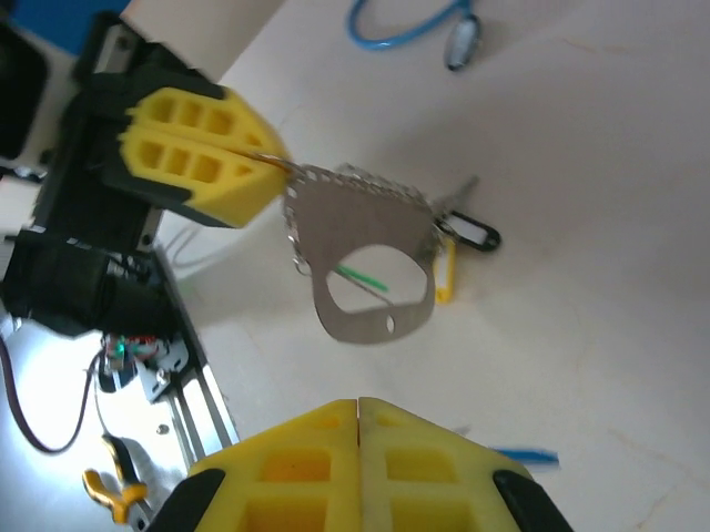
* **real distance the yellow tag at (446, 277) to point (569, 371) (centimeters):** 10
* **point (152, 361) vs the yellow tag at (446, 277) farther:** point (152, 361)
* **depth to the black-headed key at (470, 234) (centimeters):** 31
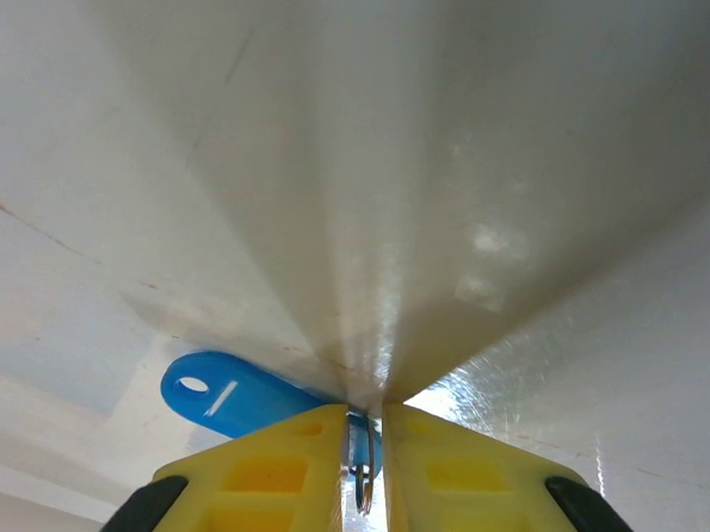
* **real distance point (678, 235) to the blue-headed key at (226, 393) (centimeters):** 7
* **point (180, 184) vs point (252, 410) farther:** point (252, 410)
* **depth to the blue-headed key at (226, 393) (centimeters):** 9
